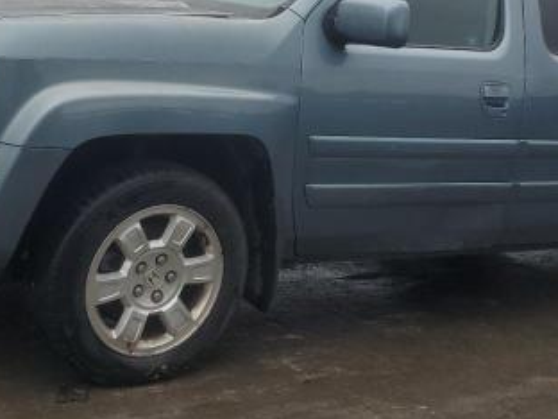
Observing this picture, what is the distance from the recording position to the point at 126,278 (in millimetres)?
3601

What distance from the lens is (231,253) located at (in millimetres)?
3791

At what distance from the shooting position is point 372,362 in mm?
4320

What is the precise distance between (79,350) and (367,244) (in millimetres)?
1273

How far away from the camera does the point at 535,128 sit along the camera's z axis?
4575 mm

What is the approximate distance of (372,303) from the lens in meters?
5.17

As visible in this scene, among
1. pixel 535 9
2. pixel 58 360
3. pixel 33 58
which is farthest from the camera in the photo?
pixel 535 9

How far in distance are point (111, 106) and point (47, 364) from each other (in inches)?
41.7

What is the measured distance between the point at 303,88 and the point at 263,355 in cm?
112

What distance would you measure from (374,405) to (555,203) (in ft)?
4.99

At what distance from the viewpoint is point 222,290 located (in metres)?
3.82

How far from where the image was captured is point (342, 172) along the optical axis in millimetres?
4001

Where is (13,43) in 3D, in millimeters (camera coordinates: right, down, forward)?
(-824, -513, 3225)

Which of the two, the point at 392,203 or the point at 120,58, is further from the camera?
the point at 392,203

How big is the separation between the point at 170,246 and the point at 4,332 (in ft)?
2.93

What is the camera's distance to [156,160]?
3639 mm

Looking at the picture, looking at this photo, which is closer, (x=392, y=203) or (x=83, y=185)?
(x=83, y=185)

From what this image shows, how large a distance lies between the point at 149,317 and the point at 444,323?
179cm

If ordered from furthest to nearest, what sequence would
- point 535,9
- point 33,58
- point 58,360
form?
point 535,9
point 58,360
point 33,58

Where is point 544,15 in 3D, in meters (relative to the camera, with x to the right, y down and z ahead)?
(1.20, -0.88, 4.66)

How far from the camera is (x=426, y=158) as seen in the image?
13.9 ft

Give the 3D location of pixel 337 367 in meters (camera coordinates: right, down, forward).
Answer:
(0.23, 0.63, 4.21)

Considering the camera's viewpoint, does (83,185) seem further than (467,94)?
No
